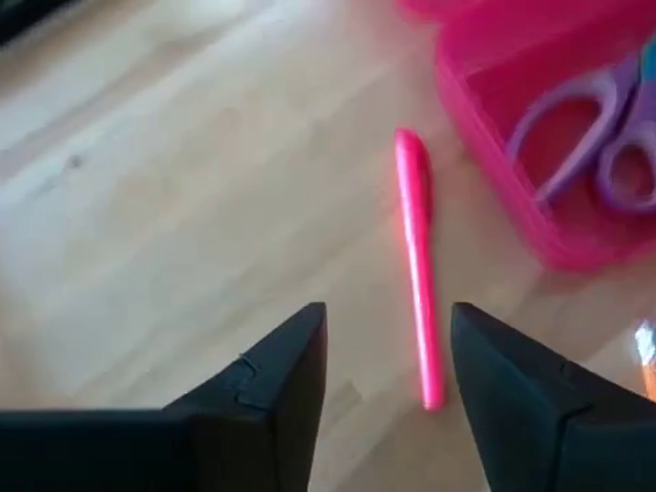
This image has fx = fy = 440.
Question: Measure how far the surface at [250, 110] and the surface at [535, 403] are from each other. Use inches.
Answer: Approximately 9.0 inches.

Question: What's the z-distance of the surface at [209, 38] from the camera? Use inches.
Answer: Approximately 10.8 inches.

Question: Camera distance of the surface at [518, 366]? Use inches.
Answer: Approximately 2.8 inches.

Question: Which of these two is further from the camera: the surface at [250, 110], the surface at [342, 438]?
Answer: The surface at [250, 110].

